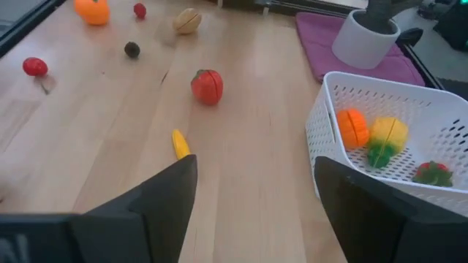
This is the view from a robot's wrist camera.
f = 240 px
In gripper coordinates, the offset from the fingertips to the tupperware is 3 centimeters to the right, 1 centimeter up and 1 centimeter back.
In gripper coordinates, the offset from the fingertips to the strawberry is 24 centimeters to the right, 10 centimeters down and 17 centimeters forward.
